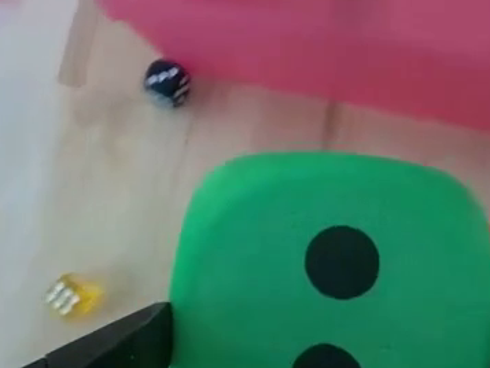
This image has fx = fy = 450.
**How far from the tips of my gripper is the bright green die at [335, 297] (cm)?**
1.0 centimetres

